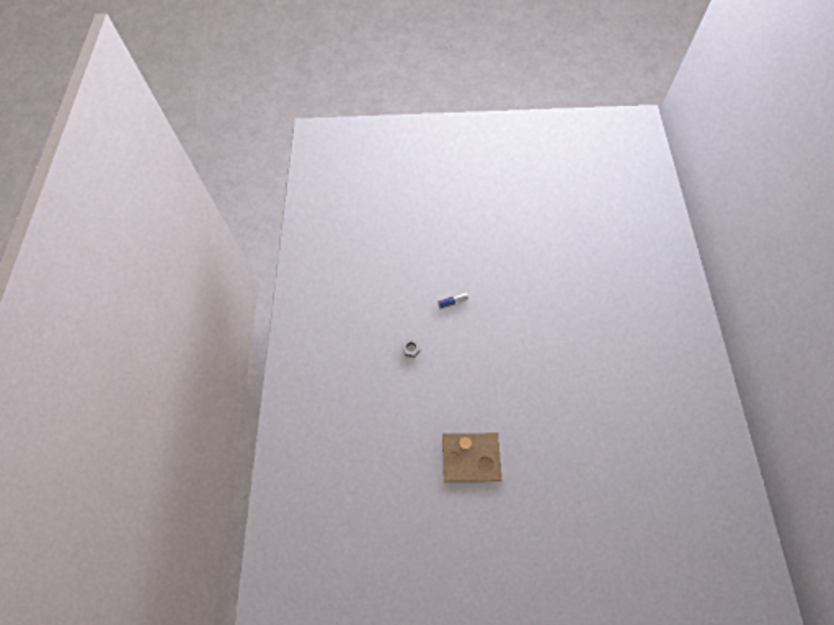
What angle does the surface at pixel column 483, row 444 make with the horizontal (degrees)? 0°
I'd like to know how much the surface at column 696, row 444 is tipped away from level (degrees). 0°
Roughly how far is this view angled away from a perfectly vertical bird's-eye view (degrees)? 26°
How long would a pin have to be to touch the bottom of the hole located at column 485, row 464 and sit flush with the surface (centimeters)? 0.6 cm
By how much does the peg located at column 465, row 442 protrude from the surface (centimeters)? 0.7 cm
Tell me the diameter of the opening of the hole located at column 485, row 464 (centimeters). 2.4 cm
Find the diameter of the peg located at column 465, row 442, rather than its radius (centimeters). 1.7 cm
